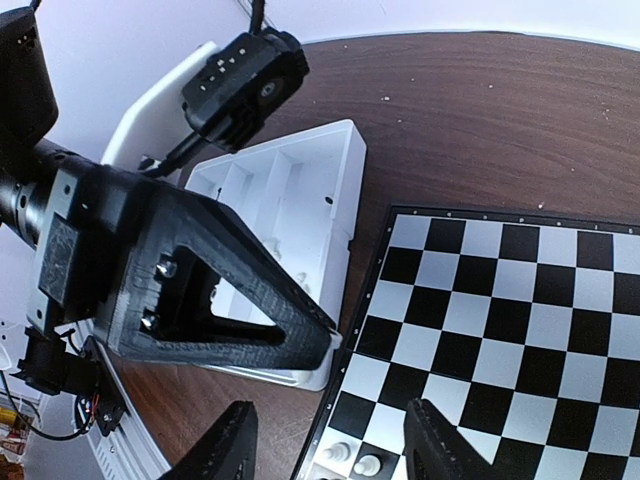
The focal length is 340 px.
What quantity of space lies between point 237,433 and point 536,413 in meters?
0.198

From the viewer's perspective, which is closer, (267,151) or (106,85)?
(267,151)

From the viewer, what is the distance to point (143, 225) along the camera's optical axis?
10.3 centimetres

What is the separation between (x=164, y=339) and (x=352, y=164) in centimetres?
27.8

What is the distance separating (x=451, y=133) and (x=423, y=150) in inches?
1.48

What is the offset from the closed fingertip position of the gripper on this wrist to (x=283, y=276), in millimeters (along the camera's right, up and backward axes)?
(-18, 39, -40)

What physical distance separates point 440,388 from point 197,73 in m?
0.236

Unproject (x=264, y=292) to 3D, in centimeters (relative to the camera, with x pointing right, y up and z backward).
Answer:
(-2.1, -1.9, -11.5)

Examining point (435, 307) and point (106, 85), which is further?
point (106, 85)

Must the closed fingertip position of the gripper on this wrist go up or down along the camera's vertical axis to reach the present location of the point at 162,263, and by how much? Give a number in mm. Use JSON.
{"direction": "up", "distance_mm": 46}

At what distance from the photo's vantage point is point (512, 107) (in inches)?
12.54

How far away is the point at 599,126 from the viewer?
0.254 metres

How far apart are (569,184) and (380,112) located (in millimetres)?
249

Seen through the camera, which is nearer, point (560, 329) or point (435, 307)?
point (560, 329)

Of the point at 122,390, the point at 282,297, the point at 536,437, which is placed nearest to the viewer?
the point at 282,297

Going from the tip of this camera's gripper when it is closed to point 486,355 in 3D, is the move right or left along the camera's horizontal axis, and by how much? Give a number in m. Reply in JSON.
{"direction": "right", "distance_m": 0.111}

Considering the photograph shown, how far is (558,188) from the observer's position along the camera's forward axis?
25.3cm

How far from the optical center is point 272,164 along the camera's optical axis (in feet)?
1.441

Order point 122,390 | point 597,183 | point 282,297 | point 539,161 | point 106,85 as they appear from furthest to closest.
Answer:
point 106,85 > point 122,390 > point 539,161 > point 597,183 > point 282,297

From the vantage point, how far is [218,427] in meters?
0.074

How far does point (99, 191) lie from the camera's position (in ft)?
0.308

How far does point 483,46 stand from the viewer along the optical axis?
1.275 feet

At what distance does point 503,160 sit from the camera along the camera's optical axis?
29.5 cm

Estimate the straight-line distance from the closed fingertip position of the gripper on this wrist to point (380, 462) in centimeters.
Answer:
15.7

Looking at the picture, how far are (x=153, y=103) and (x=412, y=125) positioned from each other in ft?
1.050

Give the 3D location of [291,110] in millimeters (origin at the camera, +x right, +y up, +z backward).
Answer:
(-54, 204, -520)

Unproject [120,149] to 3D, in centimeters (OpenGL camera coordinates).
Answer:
(-7.9, 3.4, -11.3)
